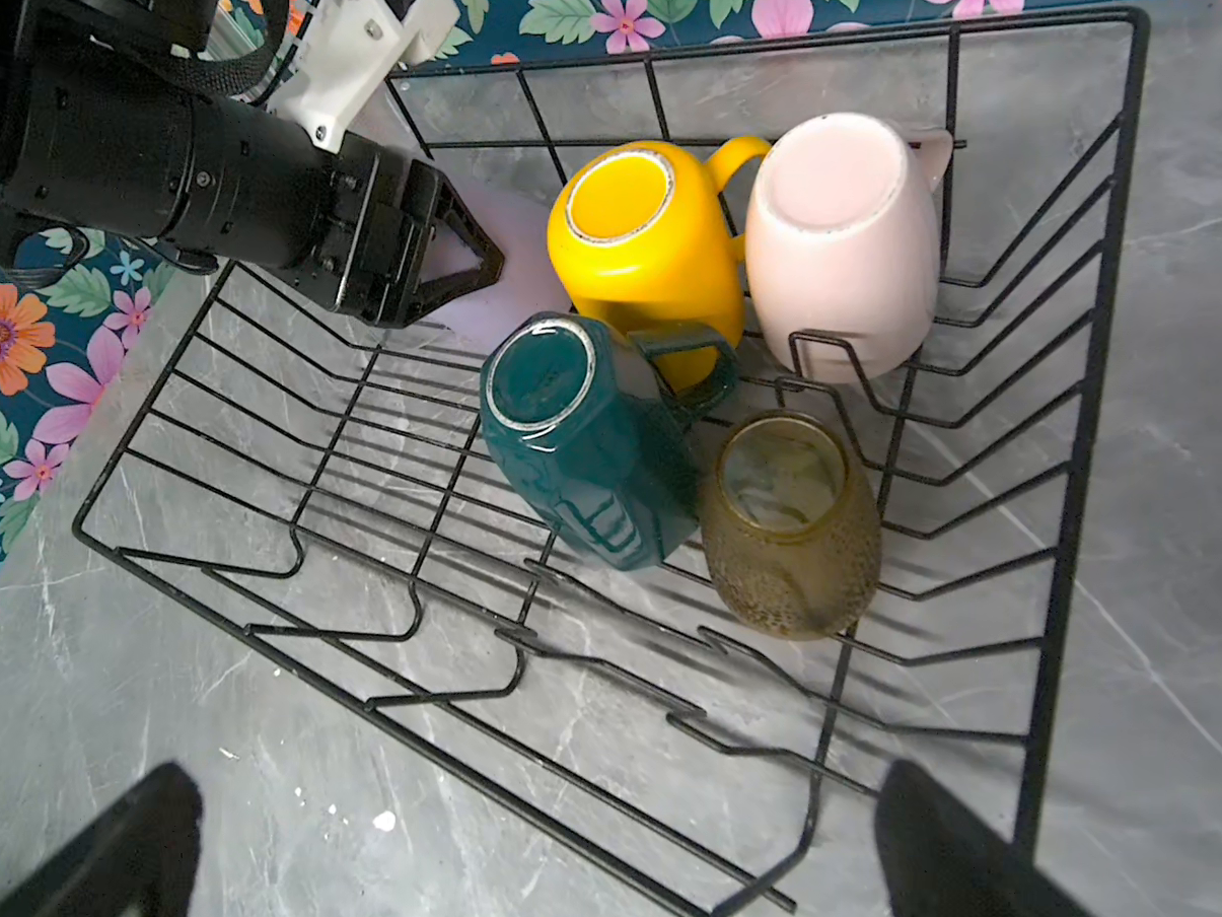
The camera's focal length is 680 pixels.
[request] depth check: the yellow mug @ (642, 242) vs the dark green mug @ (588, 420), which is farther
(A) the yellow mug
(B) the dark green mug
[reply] A
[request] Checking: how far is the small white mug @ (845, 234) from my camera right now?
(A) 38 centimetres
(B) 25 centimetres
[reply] B
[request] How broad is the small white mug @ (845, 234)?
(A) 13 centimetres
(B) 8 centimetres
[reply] B
